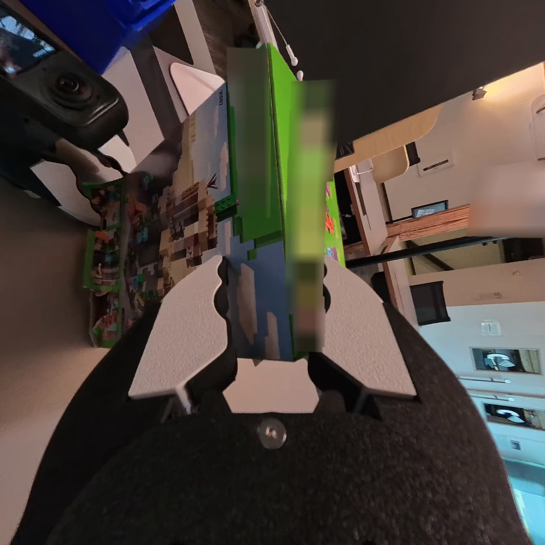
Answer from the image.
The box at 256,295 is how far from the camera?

4.8 in.

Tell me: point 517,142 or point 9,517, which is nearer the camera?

Point 9,517.

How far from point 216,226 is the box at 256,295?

2.2 in.

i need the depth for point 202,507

1.6 in.

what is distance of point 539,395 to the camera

144.8 in.

